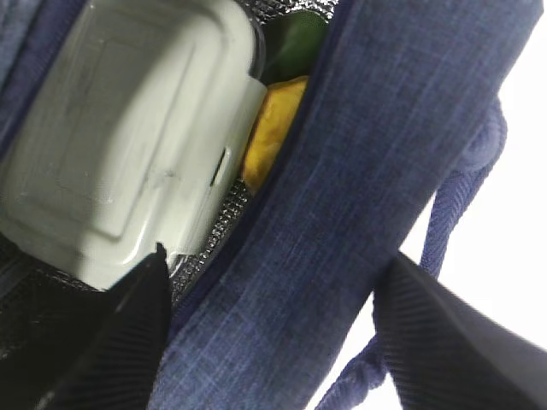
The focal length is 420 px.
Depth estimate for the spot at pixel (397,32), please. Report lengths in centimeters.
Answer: approximately 10.6 cm
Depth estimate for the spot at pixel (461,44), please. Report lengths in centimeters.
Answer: approximately 10.4 cm
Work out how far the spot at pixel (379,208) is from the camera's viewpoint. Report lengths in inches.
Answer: approximately 4.4 in
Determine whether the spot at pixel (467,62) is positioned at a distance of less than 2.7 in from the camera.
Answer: no
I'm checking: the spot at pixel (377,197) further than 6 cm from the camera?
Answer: yes
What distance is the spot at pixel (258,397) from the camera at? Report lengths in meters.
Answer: approximately 0.123 m
